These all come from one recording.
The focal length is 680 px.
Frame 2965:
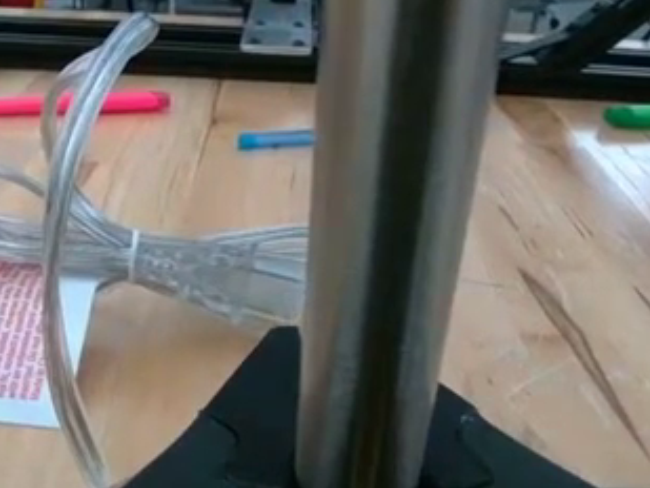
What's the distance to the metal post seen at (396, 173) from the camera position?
About 4.7 cm.

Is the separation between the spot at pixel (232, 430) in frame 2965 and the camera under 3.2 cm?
No.

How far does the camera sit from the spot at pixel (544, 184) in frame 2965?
About 34.7 cm.

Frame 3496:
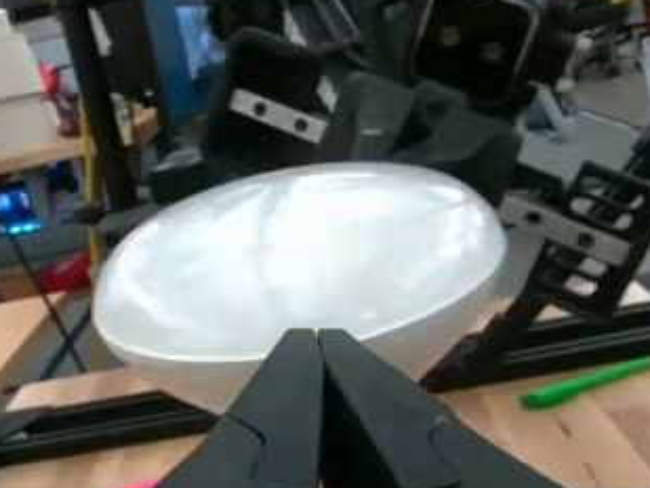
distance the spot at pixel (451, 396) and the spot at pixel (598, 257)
About 39.1 cm.

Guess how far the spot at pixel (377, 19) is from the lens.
About 37.4 cm.

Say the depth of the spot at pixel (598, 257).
About 28.4 cm.

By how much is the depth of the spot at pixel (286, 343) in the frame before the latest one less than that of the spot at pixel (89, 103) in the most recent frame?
88.6 cm.

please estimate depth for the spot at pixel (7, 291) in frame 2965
About 23.1 cm.

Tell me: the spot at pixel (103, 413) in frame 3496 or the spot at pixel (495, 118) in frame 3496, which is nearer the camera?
The spot at pixel (495, 118) in frame 3496.

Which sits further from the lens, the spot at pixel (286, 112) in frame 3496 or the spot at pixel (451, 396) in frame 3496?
The spot at pixel (451, 396) in frame 3496.

